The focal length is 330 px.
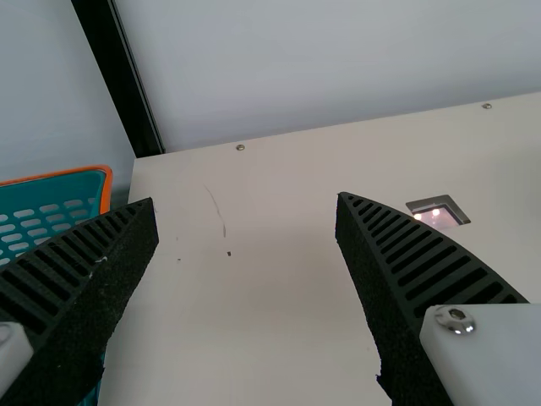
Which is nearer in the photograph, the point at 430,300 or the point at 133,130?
the point at 430,300

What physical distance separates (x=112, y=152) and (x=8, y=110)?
0.14 metres

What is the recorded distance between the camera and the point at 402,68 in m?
0.52

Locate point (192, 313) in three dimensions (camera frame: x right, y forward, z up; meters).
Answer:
(-0.078, 0.329, -0.116)

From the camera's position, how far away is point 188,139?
538 mm

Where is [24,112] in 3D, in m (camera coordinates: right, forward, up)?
(-0.351, 0.464, 0.121)

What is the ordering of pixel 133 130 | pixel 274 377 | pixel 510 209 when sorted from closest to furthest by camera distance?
pixel 274 377, pixel 510 209, pixel 133 130

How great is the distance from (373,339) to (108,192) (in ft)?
1.02

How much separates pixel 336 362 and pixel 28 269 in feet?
0.89

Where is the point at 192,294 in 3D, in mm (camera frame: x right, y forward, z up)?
(-81, 343, -101)

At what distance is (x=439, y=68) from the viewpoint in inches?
21.06

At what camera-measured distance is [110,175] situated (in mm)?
385

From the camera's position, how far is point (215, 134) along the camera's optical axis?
1.775 ft

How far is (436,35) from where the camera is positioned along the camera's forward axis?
499mm

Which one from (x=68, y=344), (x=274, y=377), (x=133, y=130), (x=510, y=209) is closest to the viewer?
(x=68, y=344)

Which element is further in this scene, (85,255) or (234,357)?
(234,357)

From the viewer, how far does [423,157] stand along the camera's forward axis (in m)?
0.46

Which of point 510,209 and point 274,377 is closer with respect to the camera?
point 274,377

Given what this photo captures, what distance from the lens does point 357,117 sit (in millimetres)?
565

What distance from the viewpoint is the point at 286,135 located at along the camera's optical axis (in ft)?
1.68

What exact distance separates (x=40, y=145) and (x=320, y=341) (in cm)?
49.1

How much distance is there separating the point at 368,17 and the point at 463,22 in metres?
0.15

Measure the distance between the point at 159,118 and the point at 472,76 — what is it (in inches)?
20.55
